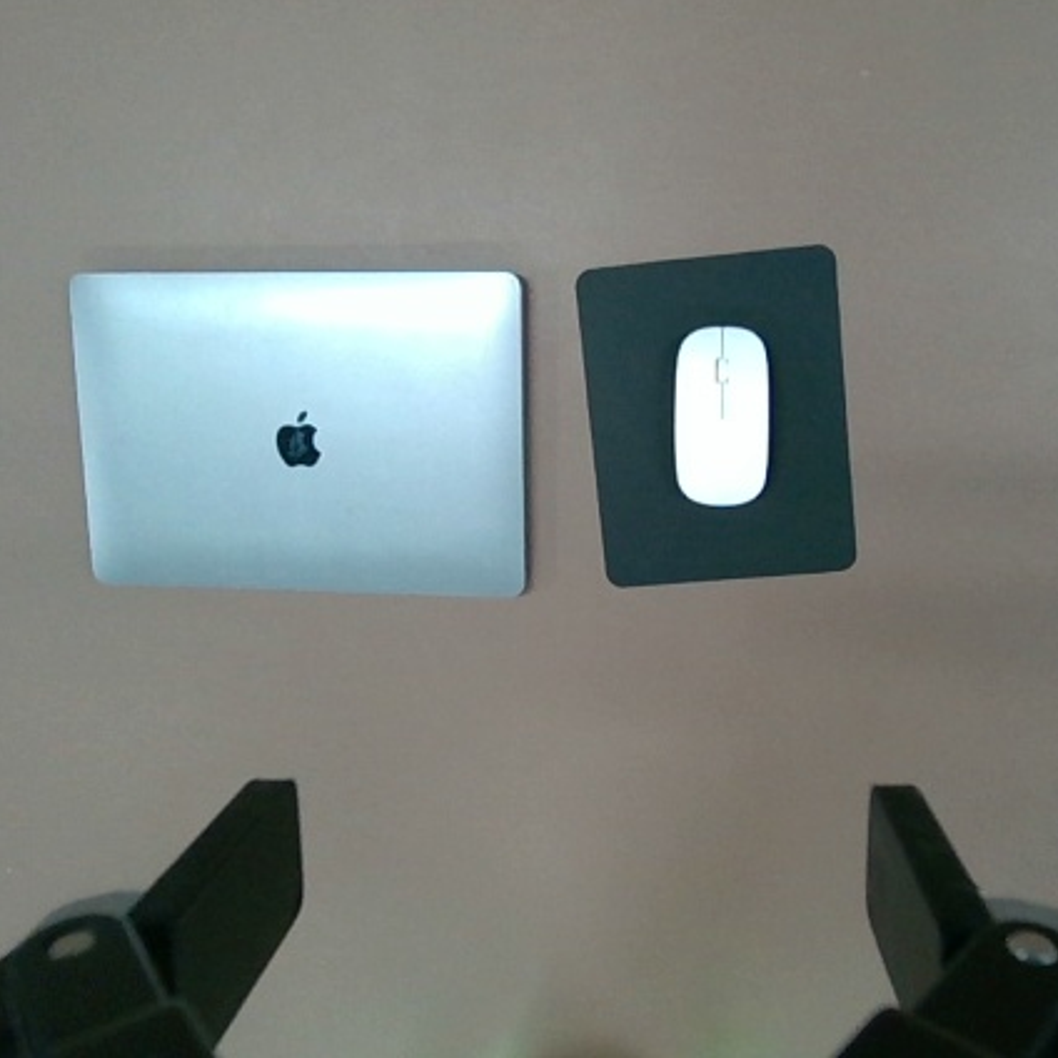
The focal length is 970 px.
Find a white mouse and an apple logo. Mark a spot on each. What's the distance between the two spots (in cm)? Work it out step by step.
White mouse: at (722, 360), depth ~ 60.2 cm
Apple logo: at (295, 440), depth ~ 63.5 cm
Difference in the image plane ~ 28.2 cm
Depth difference = 63.5 - 60.2 = 3.3 cm
Total distance = sqrt(difference in the image plane**2 + depth difference**2) = sqrt(28.2**2 + 3.3**2) = 28.4 cm
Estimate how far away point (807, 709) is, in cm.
64.6
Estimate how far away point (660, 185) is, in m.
0.604
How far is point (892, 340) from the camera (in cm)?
60.7
